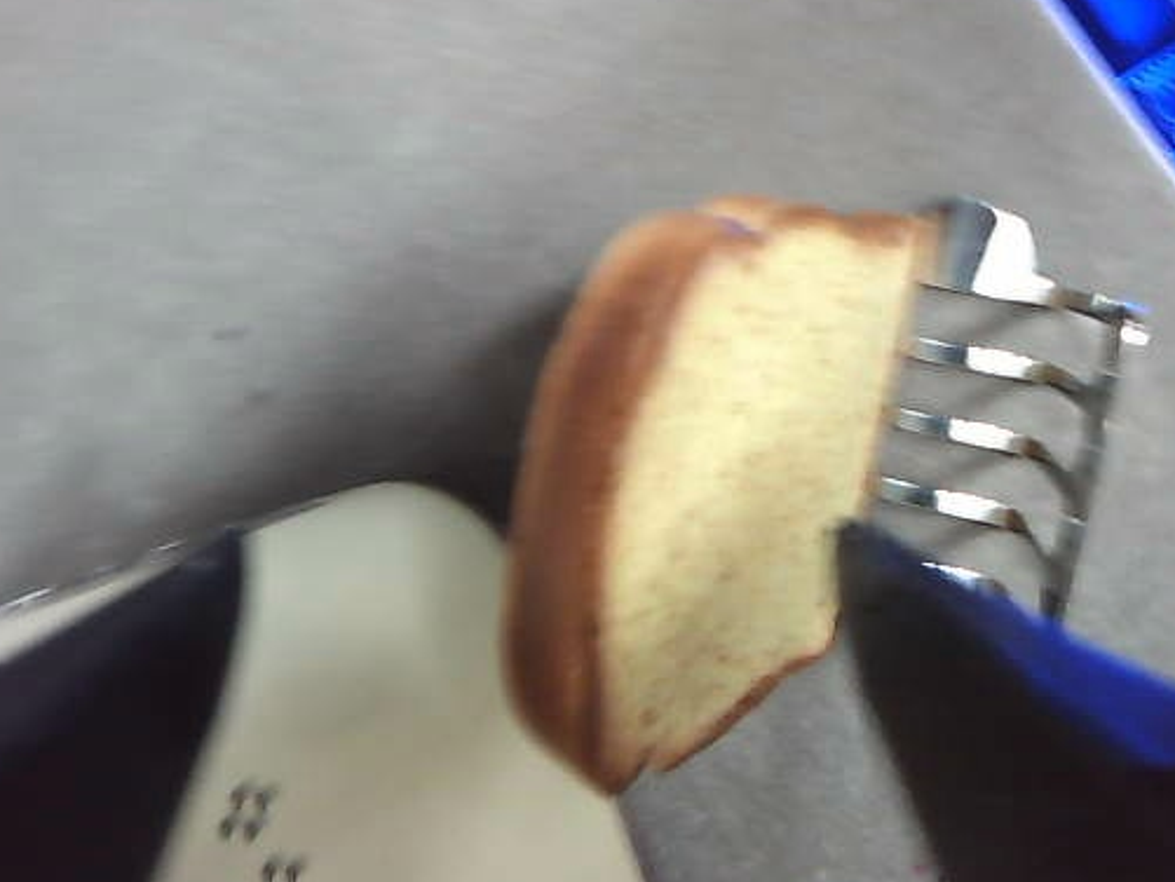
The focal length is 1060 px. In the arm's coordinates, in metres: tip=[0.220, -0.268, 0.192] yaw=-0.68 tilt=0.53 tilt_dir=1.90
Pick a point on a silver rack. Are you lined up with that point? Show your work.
Silver rack: pixel (988, 437)
Spot straight below the gripper: (698, 499)
Offset right in the picture: about 0.034 m
Offset up in the picture: about -0.009 m (measured parallel to the ground, though from here the point appears above the landing spot)
Picture right, in the arm's axes = (cos(yaw), sin(yaw)) = (cos(-0.68), sin(-0.68)) = (0.778, -0.629)
Picture up, in the arm's axes = (-sin(yaw), cos(yaw)) = (0.629, 0.778)
Move = offset right * picture right + offset up * picture up = 0.034 * (0.778, -0.629) + (-0.009) * (0.629, 0.778) = (0.021, -0.028) m
New position = tip + move = (0.220, -0.268) + (0.021, -0.028) = (0.241, -0.296) m
Length of the move = sqrt(0.021^2 + (-0.028)^2) = 0.035 m
Lined up (within 0.02 m)? 0.035 >= 0.02, so no
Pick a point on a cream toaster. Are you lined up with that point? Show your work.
Cream toaster: pixel (385, 693)
Spot straight below the gripper: (698, 499)
Offset right in the picture: about -0.077 m
Offset up in the picture: about -0.054 m
Picture right, in the arm's axes = (cos(yaw), sin(yaw)) = (cos(-0.68), sin(-0.68)) = (0.778, -0.629)
Picture up, in the arm's axes = (-sin(yaw), cos(yaw)) = (0.629, 0.778)
Move = offset right * picture right + offset up * picture up = -0.077 * (0.778, -0.629) + (-0.054) * (0.629, 0.778) = (-0.094, 0.006) m
New position = tip + move = (0.220, -0.268) + (-0.094, 0.006) = (0.126, -0.262) m
Length of the move = sqrt((-0.094)^2 + 0.006^2) = 0.094 m
Lined up (within 0.02 m)? 0.094 >= 0.02, so no
